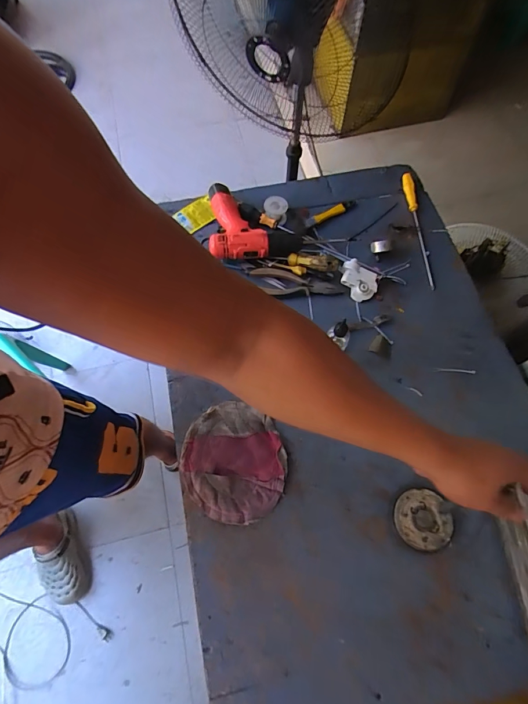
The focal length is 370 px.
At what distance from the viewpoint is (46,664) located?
1.042 meters

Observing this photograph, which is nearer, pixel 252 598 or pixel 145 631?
pixel 252 598

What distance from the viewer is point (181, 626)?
107.3 centimetres

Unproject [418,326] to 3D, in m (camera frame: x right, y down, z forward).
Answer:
(0.301, -0.049, 0.717)

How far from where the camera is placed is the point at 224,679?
0.513 m

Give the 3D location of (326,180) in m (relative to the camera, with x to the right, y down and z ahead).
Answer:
(0.150, -0.408, 0.873)

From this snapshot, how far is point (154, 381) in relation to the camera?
1405 millimetres

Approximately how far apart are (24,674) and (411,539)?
1.189 m

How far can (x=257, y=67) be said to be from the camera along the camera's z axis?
2.543 feet

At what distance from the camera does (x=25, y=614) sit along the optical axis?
3.525ft

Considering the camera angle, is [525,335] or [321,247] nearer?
[321,247]

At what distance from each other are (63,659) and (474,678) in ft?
3.607

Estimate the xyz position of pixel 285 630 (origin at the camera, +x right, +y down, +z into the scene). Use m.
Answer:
(0.031, 0.409, 0.537)

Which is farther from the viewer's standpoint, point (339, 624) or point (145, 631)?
point (145, 631)

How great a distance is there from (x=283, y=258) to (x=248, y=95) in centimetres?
45.5

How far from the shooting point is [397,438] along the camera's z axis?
351mm

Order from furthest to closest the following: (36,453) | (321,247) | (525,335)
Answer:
(525,335) → (321,247) → (36,453)

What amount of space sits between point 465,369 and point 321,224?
16.48 inches

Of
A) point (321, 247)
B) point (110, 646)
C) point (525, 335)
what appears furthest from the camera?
point (110, 646)

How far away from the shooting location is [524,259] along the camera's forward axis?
109.1 cm

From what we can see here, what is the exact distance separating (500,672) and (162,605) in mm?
908

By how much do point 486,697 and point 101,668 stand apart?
1027 mm

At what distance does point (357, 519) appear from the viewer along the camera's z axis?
0.590 m
